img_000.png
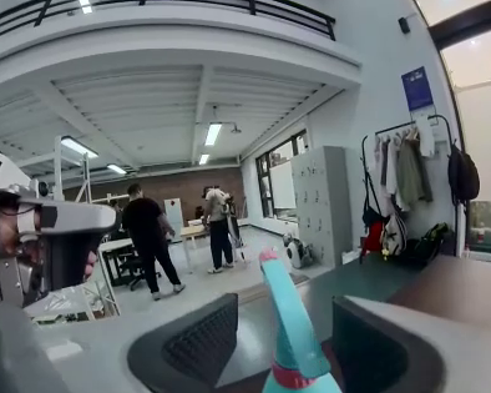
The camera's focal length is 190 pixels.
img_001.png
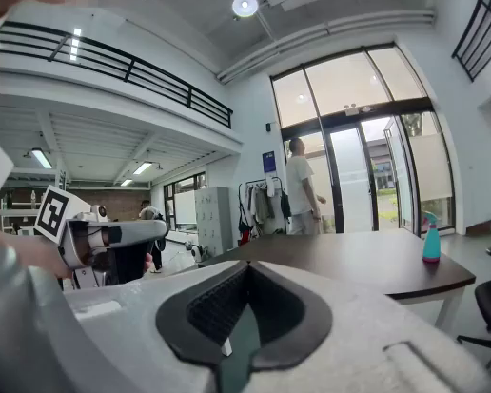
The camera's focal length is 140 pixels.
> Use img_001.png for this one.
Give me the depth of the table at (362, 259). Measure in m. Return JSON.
{"answer_m": 0.5}
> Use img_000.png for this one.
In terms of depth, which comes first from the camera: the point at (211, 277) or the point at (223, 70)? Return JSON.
{"answer": "point at (223, 70)"}
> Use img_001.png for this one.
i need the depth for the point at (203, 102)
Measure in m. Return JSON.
{"answer_m": 2.8}
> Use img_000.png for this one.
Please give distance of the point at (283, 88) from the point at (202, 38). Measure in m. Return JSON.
{"answer_m": 1.6}
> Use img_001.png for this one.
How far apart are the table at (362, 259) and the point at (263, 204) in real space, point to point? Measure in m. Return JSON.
{"answer_m": 2.2}
